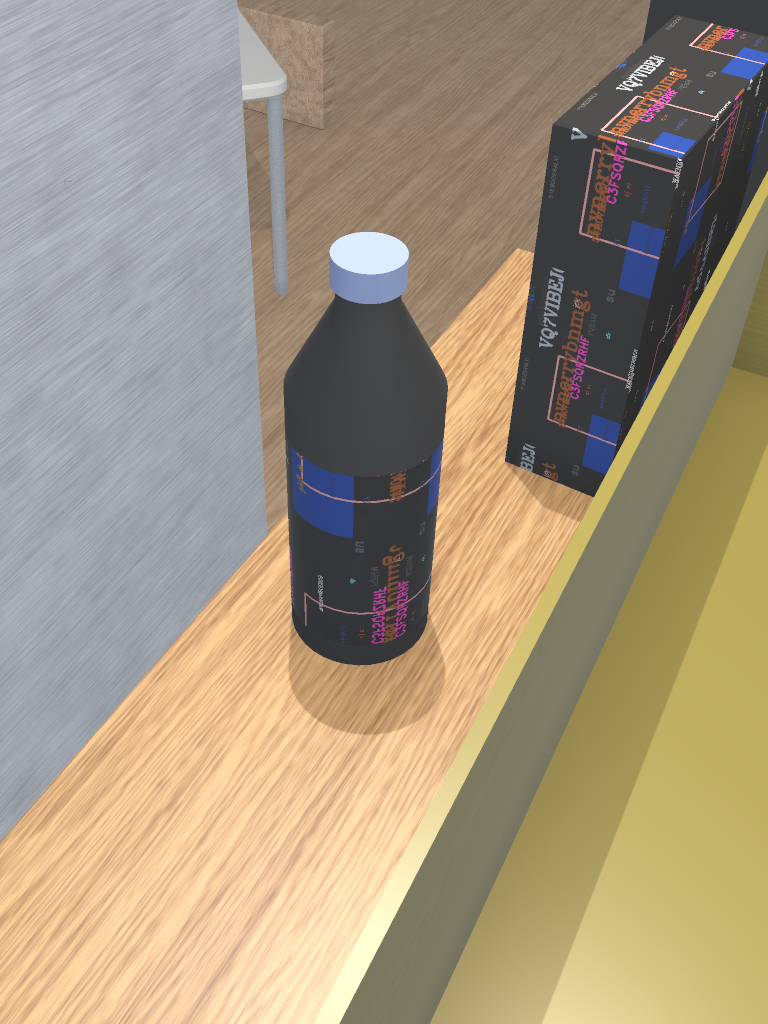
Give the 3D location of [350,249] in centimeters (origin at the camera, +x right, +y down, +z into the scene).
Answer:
(-1.3, -9.9, 43.1)

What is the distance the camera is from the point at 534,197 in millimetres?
2733

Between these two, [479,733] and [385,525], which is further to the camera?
[385,525]

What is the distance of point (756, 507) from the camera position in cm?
63.4

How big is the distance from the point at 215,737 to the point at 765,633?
0.903 ft

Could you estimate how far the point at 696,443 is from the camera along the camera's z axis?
2.204 feet

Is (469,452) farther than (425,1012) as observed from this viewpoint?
Yes

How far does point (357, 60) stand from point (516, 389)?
2.921 meters

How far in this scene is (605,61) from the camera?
3.317m

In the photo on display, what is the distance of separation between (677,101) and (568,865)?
1.151 ft

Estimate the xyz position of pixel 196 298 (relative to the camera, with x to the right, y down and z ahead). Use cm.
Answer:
(-15.2, -17.3, 92.0)

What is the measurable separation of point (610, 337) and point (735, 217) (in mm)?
149

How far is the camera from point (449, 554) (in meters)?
0.605

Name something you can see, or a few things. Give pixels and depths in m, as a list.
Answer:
- box [631, 238]: 0.529 m

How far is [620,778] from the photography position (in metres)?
0.505

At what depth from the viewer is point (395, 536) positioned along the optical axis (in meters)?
0.492

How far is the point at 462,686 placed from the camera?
1.781 ft

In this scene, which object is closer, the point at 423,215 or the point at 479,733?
the point at 479,733
